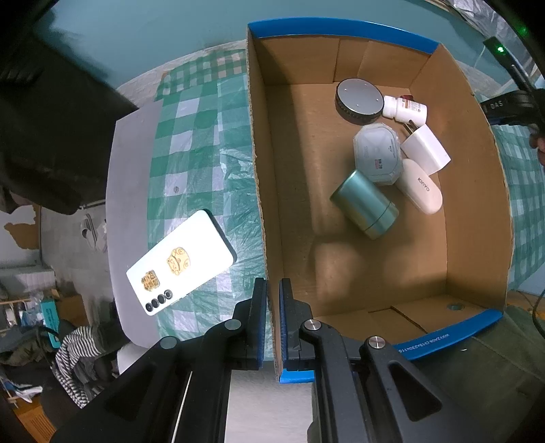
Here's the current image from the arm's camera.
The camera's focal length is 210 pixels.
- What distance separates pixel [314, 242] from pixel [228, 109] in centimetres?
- Approx. 20.1 cm
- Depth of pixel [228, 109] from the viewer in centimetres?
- Approx. 23.9 cm
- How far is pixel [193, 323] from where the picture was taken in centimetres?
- Approx. 23.3 cm
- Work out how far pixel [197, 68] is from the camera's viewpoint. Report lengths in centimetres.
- Approx. 60.9 cm
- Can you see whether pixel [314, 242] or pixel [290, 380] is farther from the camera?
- Pixel [314, 242]
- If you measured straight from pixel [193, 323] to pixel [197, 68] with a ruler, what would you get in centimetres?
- Approx. 86.8 cm
